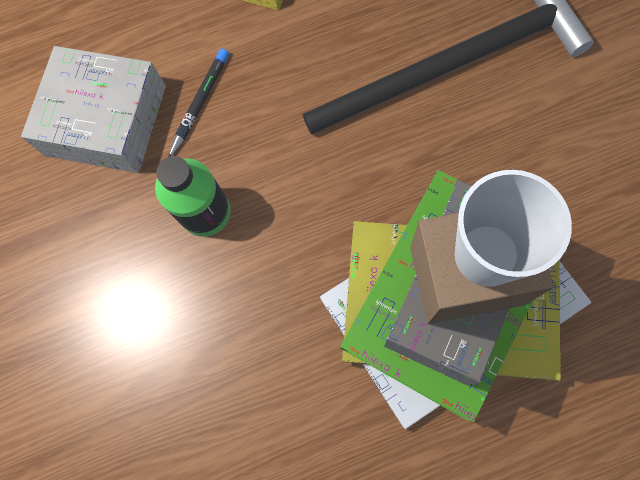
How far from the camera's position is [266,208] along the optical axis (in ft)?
2.18

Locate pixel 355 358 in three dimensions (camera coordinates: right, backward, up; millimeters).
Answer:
(35, -589, -115)

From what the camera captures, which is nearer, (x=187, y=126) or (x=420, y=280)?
(x=420, y=280)

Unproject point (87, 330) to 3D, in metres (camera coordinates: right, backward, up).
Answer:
(-0.243, -0.641, -0.095)

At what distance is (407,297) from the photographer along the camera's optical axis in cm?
50.7

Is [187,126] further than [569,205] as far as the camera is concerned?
Yes

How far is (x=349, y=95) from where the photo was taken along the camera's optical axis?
666 millimetres

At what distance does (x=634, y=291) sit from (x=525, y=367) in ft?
0.48

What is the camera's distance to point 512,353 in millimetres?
581

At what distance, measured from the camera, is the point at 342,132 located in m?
0.68

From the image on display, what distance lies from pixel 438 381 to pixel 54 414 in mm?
385

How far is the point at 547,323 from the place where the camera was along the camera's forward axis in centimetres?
58.6

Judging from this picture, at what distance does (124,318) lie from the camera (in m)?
0.64

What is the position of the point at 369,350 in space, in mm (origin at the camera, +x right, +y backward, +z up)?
(46, -564, -103)

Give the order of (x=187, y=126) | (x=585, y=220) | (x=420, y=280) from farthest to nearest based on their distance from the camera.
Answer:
(x=187, y=126), (x=585, y=220), (x=420, y=280)

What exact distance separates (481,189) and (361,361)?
0.891 feet

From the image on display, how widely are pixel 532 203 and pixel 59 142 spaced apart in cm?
49.0

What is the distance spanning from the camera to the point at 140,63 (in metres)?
0.66

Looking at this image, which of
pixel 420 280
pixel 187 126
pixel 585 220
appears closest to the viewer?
pixel 420 280

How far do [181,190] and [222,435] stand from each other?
245mm

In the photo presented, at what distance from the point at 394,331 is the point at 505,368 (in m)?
0.15

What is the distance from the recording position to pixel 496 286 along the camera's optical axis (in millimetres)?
424
